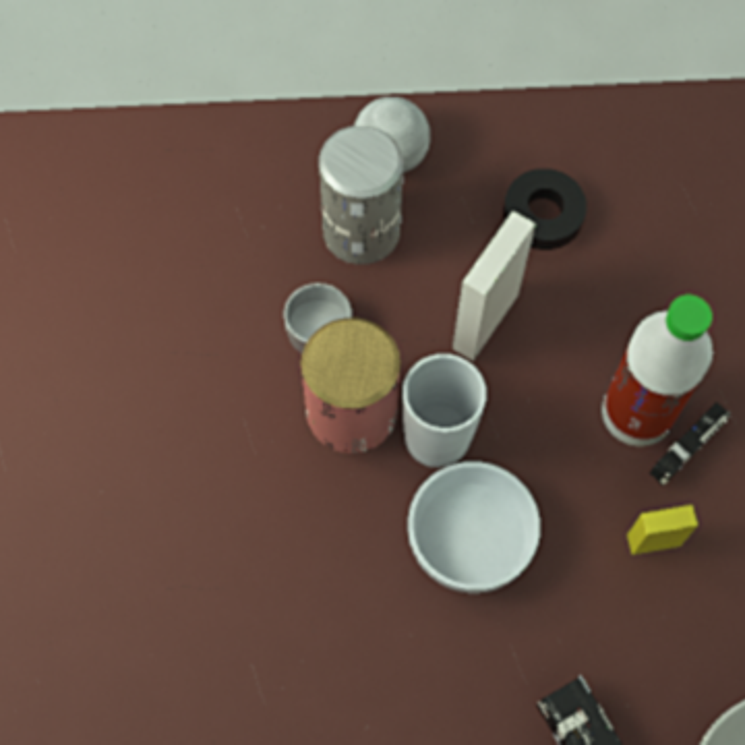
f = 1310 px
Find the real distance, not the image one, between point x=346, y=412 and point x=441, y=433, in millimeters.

73

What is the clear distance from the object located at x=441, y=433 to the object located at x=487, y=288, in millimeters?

44

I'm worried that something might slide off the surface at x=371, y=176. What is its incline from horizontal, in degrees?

1

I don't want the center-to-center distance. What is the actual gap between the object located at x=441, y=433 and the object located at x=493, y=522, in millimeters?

9

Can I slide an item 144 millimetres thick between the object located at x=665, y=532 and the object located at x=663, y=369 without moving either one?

no

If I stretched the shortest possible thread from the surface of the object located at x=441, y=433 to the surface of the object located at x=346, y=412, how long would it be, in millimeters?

6

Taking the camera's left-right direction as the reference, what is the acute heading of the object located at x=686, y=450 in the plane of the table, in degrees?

44

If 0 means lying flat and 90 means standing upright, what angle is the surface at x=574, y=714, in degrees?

0

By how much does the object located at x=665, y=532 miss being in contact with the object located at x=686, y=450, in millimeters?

35

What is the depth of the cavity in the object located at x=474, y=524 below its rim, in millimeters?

28

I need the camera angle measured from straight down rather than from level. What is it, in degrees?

23

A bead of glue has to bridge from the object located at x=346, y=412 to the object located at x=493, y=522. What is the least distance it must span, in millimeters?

55

